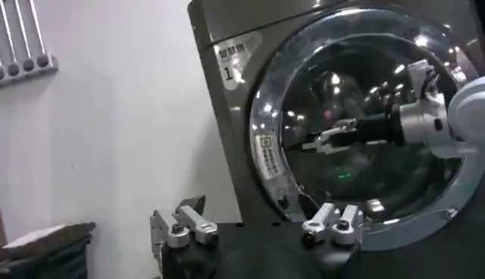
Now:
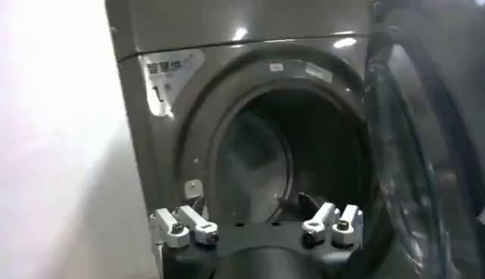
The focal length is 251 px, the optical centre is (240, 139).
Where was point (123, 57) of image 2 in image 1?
[203, 49]
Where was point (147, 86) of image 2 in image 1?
[220, 69]
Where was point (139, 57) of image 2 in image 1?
[214, 47]
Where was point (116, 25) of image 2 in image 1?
[194, 23]
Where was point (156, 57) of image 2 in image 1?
[225, 44]
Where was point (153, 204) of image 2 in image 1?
[232, 157]
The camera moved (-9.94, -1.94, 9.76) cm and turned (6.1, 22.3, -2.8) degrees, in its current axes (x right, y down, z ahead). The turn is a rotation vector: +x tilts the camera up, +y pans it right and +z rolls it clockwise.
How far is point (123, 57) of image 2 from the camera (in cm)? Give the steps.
Same point in image 1: (203, 49)
Lens distortion: small
Without the rotation = (203, 49) rotated by (-6.1, -22.3, 2.8) degrees = (99, 64)
Shift in x = 99 − 123 = -24 px
Pixels from centre = 99 − 240 = -141 px
Depth = (focal length × move right − pixels from centre × move ahead) ÷ shift = (251 × (-9.94) − (-141) × 9.76) ÷ (-24) = (-2494.94 − (-1376.16)) ÷ (-24) = -1118.78 ÷ (-24) = 46.6 cm
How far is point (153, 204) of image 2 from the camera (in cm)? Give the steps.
Same point in image 1: (232, 157)
Lens distortion: small
Without the rotation = (232, 157) rotated by (-6.1, -22.3, 2.8) degrees = (125, 185)
Shift in x = 125 − 153 = -28 px
Pixels from centre = 125 − 240 = -115 px
Depth = (focal length × move right − pixels from centre × move ahead) ÷ shift = (251 × (-9.94) − (-115) × 9.76) ÷ (-28) = (-2494.94 − (-1122.4)) ÷ (-28) = -1372.54 ÷ (-28) = 49.0 cm
